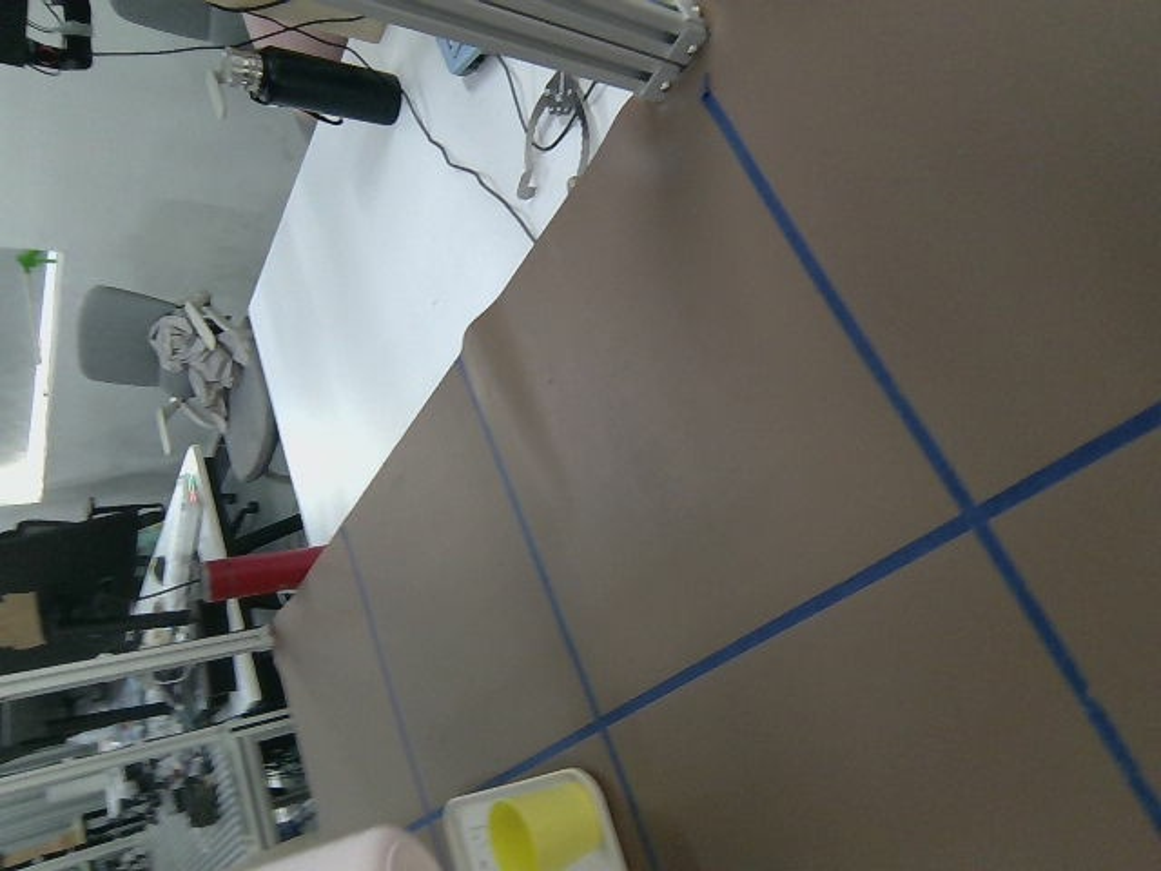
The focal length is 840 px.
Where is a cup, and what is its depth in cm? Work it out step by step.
Location: (541, 830)
Edges: (492, 845), (599, 816)
Size in pixels = sqrt((599 - 492)**2 + (845 - 816)**2) = 111 px
Real size ~ 9.7 cm
Depth = focal length * real size / size in pixels = 840 * 9.7 / 111 = 73.4 cm
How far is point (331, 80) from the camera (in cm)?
112.3
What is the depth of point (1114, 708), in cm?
41.3
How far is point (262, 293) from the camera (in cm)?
168.0
